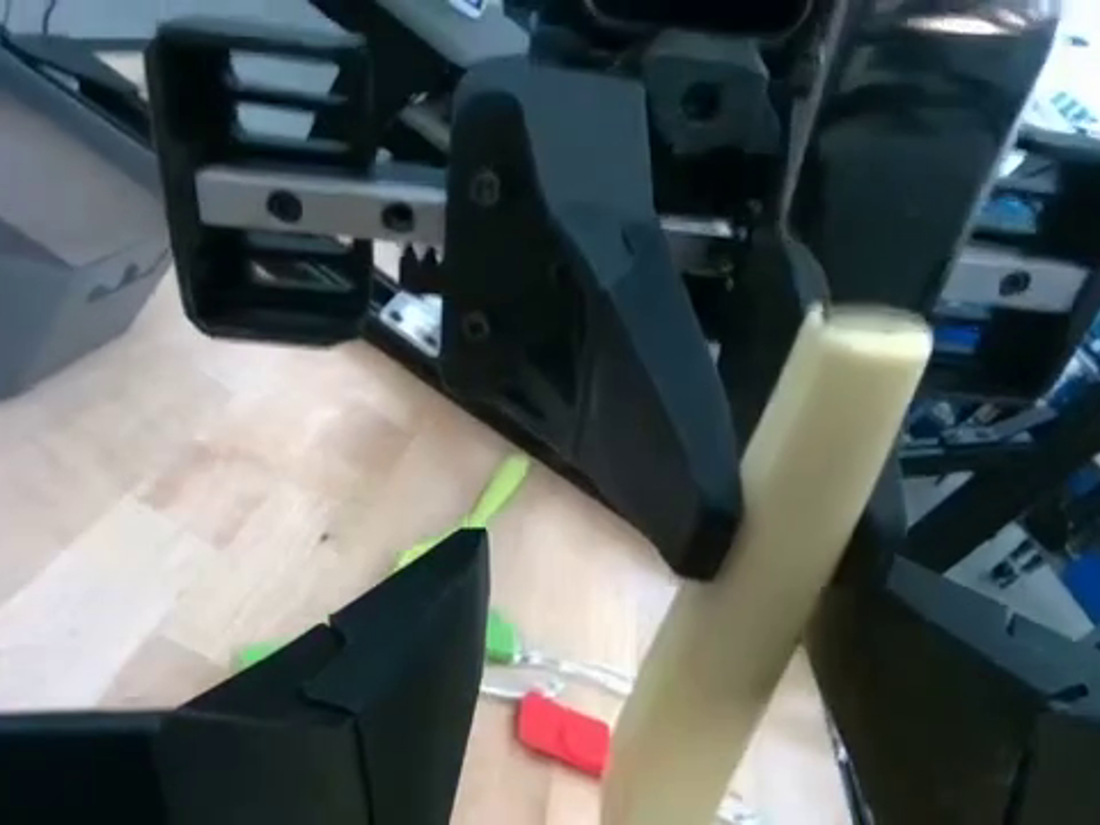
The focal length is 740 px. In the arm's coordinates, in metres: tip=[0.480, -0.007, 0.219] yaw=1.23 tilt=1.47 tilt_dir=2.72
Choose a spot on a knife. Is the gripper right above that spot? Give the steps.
Knife: pixel (789, 505)
Where the gripper would land: (633, 548)
Gap right in the picture ≈ -0.005 m (measured in the arm's xy plane; from this camera angle, the point appears right of the landing spot)
Gap up in the picture ≈ -0.027 m (measured in the arm's xy plane; from this camera angle, the point appears above the landing spot)
Picture right, in the arm's axes = (cos(yaw), sin(yaw)) = (cos(1.23), sin(1.23)) = (0.334, 0.942)
Picture up, in the arm's axes = (-sin(yaw), cos(yaw)) = (-0.942, 0.334)
Move = gap right · picture right + gap up · picture up = -0.005 · (0.334, 0.942) + (-0.027) · (-0.942, 0.334) = (0.024, -0.014) m
Target = tip + move = (0.480, -0.007) + (0.024, -0.014) = (0.504, -0.021) m
Length of the move = √(0.024² + (-0.014)²) = 0.028 m
Lined up (within 0.02 m)? 0.028 ≥ 0.02, so no
